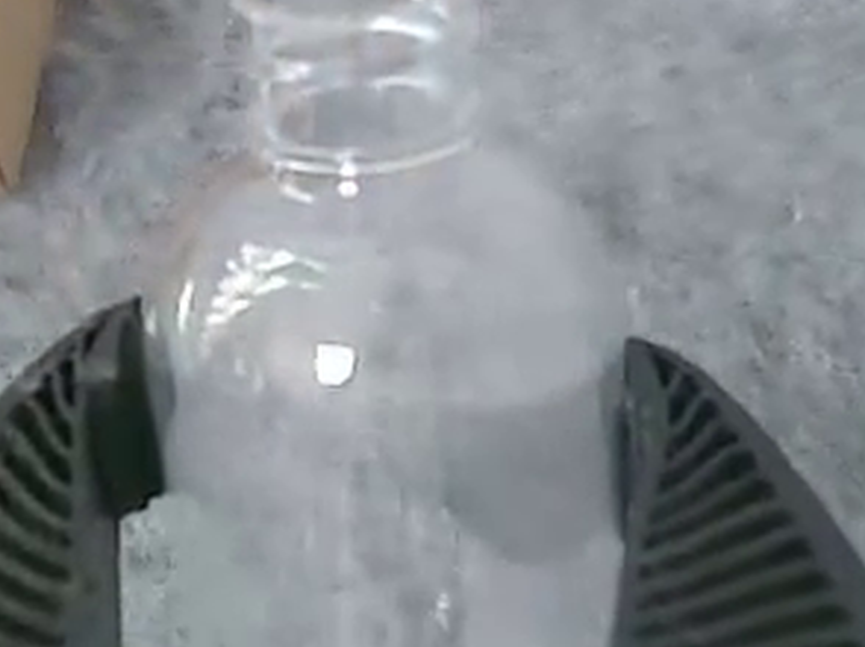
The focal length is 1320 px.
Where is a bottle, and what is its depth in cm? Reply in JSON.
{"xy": [398, 613], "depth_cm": 13.4}
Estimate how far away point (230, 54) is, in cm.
25.0
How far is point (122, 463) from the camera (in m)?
0.122
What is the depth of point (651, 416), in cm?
11.9
